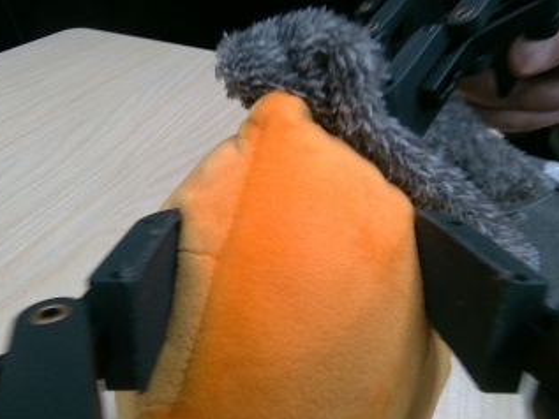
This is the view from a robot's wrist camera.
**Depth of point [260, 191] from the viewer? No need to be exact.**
I'd say 3 in.

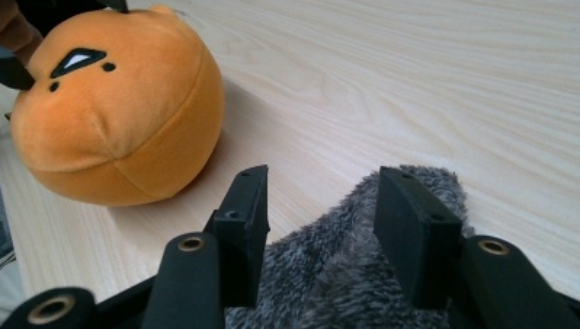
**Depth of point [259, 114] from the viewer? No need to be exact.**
I'd say 10 in.

